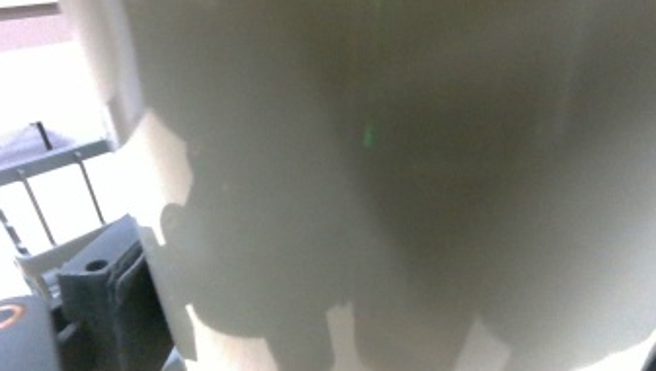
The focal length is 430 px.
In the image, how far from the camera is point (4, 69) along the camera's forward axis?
1.329 m

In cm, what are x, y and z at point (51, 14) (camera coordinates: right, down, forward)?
(-89.0, -55.3, 138.5)

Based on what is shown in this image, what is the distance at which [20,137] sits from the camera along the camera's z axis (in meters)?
2.133

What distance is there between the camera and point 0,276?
0.310 metres

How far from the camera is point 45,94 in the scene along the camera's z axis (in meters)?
1.433

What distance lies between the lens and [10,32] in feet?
4.310

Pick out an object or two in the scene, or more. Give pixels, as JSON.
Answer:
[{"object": "tumbler wall", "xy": [424, 129]}]

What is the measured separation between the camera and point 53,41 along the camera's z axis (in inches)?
55.25

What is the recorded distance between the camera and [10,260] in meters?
0.324

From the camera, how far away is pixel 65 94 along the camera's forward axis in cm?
148.0
